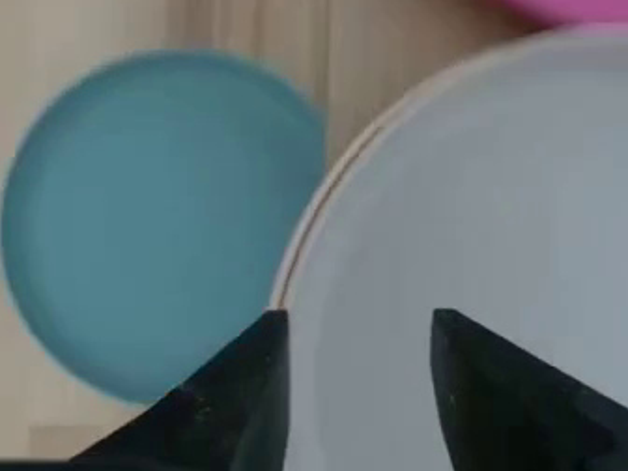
If the hand keeps moving straight where it points, how far until the fingertips are level with the pale blue plate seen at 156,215 (millimeters)? -> 218 millimeters.
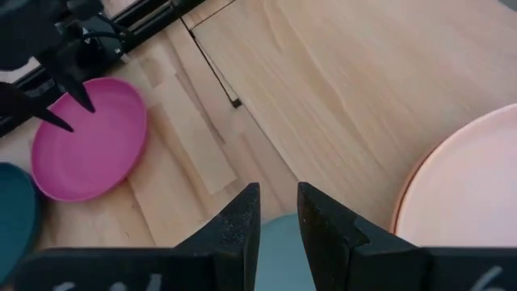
If the hand keeps moving straight where it points, how far until the fingertips are level with the pale peach plate seen at 468,186 (millimeters)? -> 30 millimeters.
